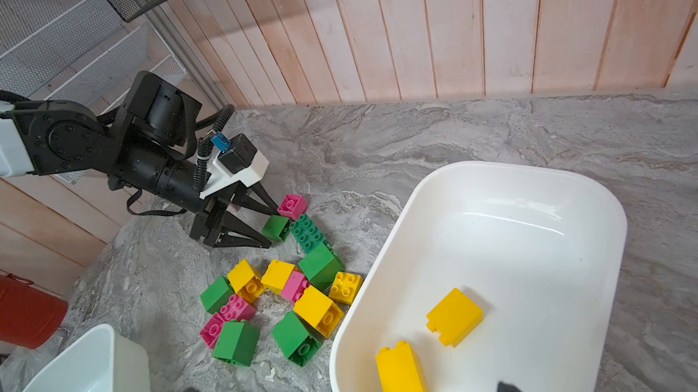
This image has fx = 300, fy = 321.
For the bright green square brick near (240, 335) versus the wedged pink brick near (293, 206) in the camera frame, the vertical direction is down.
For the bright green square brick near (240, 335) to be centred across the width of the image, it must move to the right.
